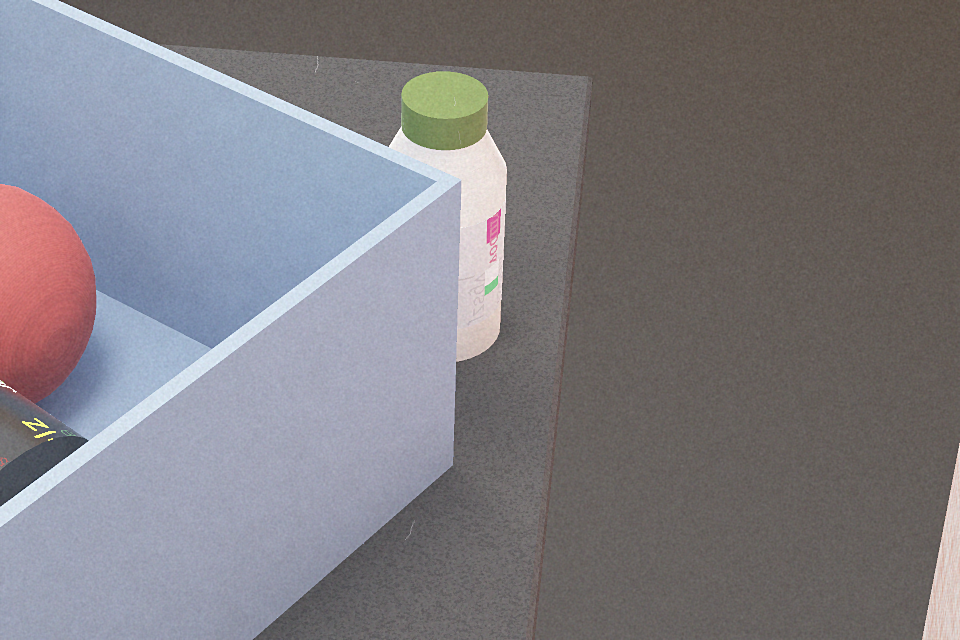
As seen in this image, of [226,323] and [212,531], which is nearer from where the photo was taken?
[212,531]

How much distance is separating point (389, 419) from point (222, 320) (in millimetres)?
107

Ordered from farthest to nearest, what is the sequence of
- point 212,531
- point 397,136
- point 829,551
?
1. point 829,551
2. point 397,136
3. point 212,531

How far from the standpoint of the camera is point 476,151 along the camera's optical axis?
34.75 inches

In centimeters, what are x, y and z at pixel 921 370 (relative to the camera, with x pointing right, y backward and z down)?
(35.6, -205.3, 4.1)

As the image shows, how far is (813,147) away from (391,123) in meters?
1.30

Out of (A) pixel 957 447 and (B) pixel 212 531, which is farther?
(A) pixel 957 447

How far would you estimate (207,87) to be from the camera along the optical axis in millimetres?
852

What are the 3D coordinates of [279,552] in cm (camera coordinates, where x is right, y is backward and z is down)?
(-6.3, -80.4, 7.3)

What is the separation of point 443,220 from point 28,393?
161mm

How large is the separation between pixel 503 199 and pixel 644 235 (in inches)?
50.98

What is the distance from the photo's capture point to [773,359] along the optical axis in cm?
205.9

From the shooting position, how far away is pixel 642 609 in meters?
1.83

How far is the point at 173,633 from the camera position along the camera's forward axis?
770mm

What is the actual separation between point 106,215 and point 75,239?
5.4 cm

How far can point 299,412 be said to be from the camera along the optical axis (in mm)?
780

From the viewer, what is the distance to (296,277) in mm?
873

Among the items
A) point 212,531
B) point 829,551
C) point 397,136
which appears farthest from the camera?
point 829,551

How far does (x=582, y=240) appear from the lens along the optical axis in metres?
2.18

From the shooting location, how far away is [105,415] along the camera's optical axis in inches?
35.11

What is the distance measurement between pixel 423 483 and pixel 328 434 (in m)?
0.08

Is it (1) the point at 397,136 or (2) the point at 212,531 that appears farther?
(1) the point at 397,136

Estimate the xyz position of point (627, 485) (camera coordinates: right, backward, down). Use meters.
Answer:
(0.112, -1.933, 0.125)
